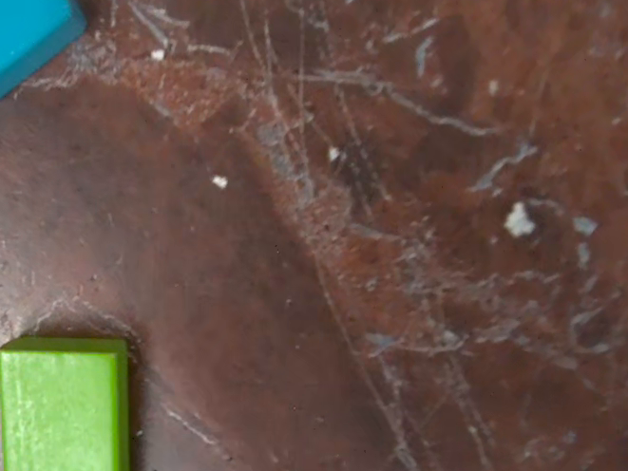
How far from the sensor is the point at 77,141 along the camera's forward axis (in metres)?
0.148

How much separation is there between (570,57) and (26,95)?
0.118 m

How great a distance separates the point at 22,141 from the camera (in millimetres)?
147

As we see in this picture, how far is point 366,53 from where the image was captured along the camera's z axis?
15.5 centimetres

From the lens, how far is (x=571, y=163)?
0.528 ft

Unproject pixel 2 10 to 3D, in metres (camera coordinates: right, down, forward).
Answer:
(-0.067, -0.046, 0.131)

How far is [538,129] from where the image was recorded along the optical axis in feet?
0.524

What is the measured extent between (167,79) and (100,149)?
22 millimetres

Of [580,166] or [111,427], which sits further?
[580,166]

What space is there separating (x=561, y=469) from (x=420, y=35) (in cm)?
9.6

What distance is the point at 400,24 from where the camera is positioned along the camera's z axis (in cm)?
15.5

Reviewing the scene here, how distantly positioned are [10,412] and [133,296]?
0.040 m

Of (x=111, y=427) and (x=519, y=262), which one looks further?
(x=519, y=262)

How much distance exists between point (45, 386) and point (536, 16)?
0.129m

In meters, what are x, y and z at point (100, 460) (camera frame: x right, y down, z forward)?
(-0.049, 0.049, 0.138)

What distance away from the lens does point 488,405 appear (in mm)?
163

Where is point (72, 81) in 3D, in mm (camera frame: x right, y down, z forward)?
(-57, -35, 148)

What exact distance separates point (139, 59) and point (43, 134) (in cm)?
2.8

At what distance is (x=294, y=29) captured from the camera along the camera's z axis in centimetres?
15.3

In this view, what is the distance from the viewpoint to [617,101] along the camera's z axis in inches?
6.35
